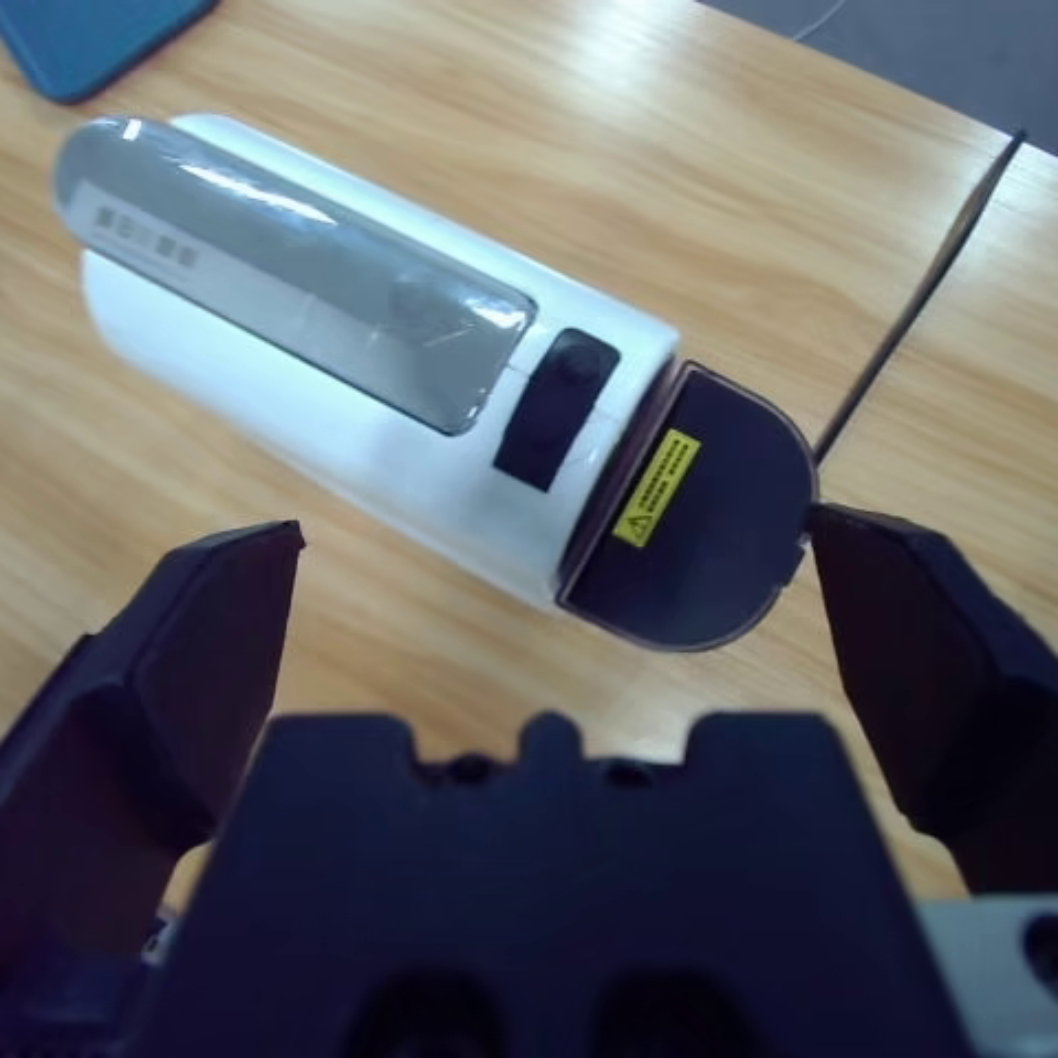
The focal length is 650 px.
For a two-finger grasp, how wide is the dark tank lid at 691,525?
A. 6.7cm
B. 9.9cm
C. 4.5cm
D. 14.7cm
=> A.
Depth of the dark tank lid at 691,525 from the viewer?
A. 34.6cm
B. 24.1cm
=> B.
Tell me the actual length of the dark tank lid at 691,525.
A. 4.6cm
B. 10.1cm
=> B.
